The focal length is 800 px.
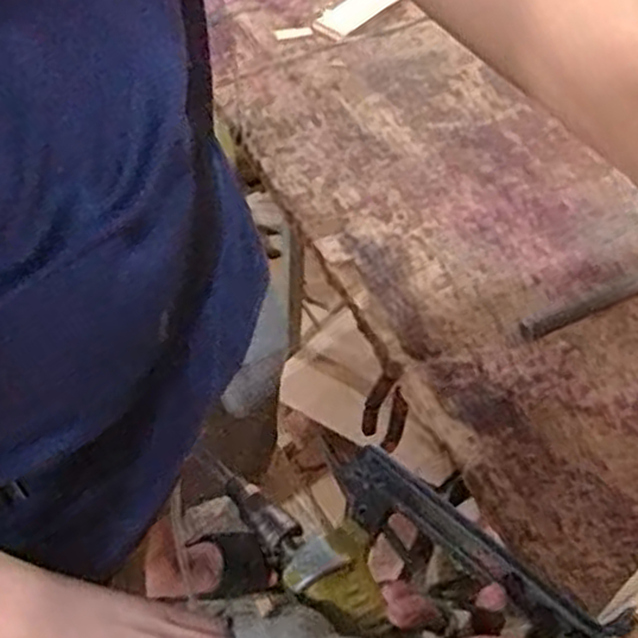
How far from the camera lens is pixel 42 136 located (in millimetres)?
310

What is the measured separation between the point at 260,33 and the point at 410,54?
6.00 inches

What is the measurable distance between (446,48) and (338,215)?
246 mm

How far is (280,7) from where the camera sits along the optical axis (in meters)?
0.857

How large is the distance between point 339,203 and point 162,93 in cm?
36.4

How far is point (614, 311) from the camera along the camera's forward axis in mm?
660

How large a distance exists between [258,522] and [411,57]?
53.6 centimetres

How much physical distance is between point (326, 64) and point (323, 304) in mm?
518

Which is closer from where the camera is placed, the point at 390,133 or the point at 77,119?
the point at 77,119

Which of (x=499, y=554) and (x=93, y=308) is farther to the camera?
(x=499, y=554)

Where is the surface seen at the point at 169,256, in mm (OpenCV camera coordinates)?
(-73, -30, 385)

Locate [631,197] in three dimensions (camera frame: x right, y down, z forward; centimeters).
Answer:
(27.1, -10.5, 72.9)

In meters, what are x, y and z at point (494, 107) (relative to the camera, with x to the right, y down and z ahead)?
(0.165, -0.200, 0.791)

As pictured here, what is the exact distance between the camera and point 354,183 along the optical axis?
0.729 m

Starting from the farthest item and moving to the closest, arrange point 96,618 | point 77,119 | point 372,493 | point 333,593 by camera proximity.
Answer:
point 372,493 → point 333,593 → point 96,618 → point 77,119

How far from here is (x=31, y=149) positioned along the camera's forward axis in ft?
1.011

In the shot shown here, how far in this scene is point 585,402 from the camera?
1.997 ft

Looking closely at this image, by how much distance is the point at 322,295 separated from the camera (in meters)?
1.297

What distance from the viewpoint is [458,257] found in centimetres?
68.5

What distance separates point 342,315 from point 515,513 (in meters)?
0.733

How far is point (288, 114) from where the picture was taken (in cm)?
76.9

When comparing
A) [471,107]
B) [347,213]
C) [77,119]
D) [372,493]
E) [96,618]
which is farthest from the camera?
[471,107]

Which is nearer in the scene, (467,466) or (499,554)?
(499,554)
